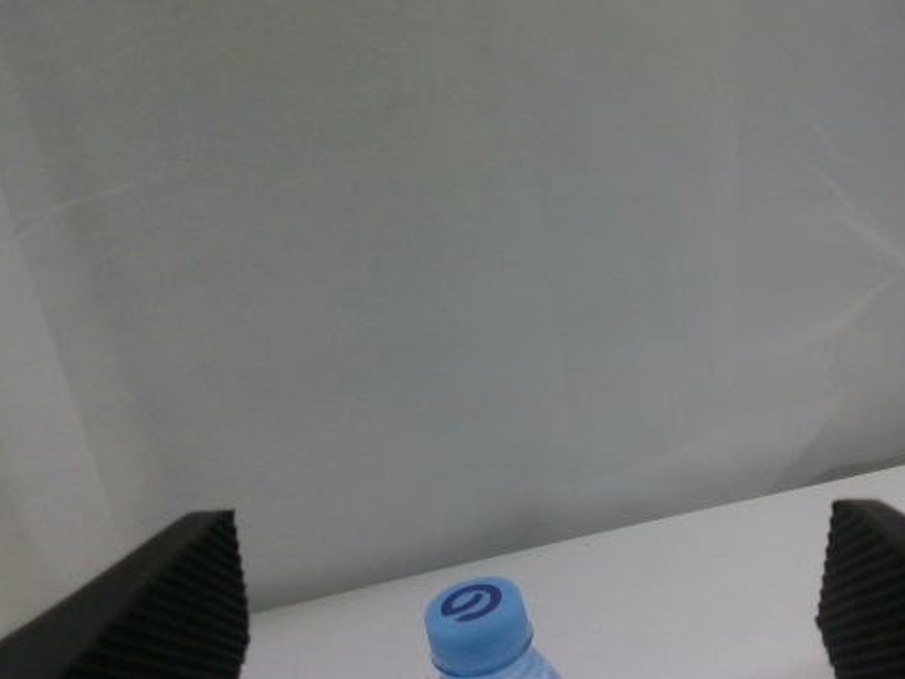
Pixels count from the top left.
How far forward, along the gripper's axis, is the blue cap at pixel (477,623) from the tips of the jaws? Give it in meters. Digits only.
0.115
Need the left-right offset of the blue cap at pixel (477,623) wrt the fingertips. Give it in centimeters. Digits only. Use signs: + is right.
-1.4
